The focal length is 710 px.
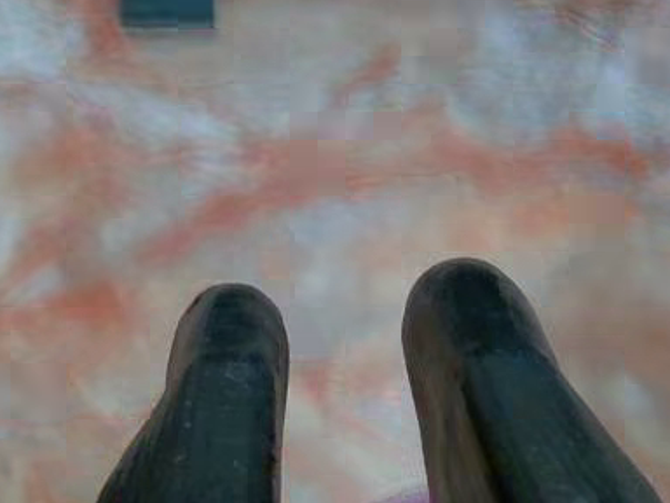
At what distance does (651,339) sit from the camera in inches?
12.87

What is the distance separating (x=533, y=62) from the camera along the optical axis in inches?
21.24

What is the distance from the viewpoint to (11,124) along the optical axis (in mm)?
396

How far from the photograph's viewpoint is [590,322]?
0.331m

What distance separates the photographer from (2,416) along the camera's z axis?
0.253m

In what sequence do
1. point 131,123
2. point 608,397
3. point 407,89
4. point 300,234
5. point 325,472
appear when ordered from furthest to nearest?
1. point 407,89
2. point 131,123
3. point 300,234
4. point 608,397
5. point 325,472

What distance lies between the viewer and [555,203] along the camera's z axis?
1.315 feet

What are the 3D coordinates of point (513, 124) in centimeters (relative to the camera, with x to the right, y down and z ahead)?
(11.3, -8.0, 46.3)

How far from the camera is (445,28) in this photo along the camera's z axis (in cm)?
56.8

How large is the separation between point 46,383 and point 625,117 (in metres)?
0.401

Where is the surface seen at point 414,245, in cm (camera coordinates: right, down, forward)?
(3.9, -0.3, 35.7)

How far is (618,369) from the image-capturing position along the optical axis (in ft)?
1.018

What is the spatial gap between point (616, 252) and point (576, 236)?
0.021 m

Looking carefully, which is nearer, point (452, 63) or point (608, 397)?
point (608, 397)

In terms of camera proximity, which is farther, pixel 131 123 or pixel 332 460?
pixel 131 123

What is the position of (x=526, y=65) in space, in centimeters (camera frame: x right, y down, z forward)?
(13.8, -13.6, 53.2)

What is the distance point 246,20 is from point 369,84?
12.3 cm

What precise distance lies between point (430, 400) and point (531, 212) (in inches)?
12.56

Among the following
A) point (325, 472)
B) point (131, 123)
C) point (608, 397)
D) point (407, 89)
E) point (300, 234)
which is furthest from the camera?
point (407, 89)

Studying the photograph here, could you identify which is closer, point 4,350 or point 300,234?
point 4,350

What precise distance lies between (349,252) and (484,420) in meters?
0.280

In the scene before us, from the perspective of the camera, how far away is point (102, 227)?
0.338m

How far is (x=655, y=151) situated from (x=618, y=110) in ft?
0.160
